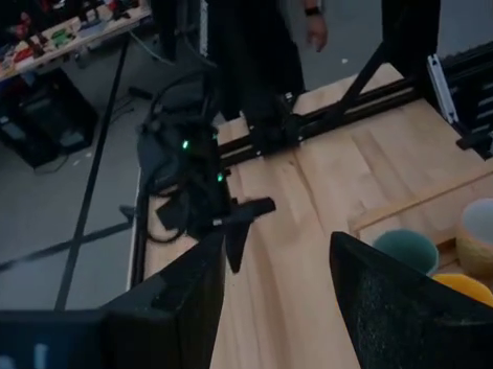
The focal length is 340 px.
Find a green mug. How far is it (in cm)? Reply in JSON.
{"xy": [401, 244], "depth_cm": 50.1}
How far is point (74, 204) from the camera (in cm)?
258.2
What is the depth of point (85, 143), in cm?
320.0
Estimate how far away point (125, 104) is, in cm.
346.2
